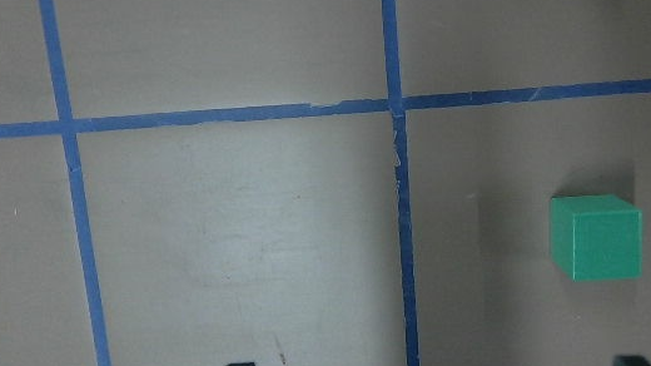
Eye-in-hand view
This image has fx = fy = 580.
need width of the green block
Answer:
Roughly 2.5 in.
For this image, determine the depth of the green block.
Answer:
Roughly 15.8 in.
